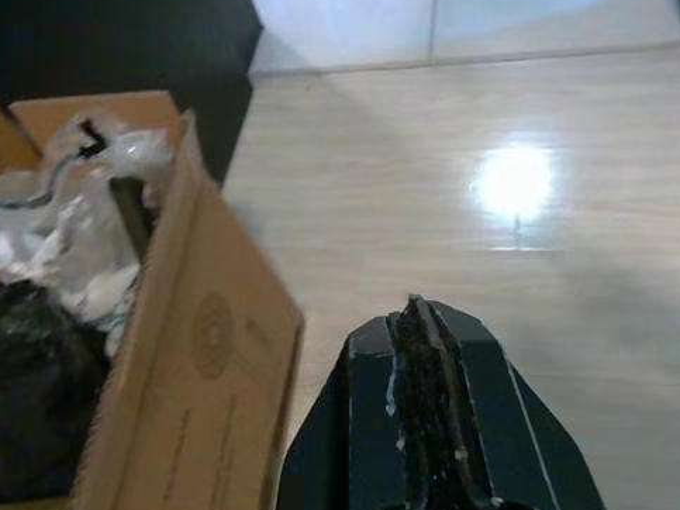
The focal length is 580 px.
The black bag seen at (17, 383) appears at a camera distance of four hundred thirty millimetres.
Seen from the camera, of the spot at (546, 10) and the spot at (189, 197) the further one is the spot at (546, 10).
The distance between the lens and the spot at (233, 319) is five hundred seventy-three millimetres.
